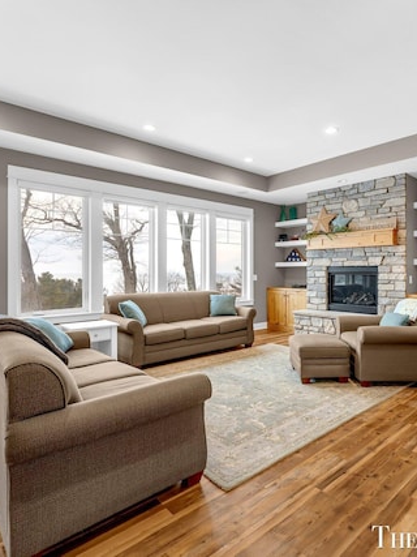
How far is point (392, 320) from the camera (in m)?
3.950
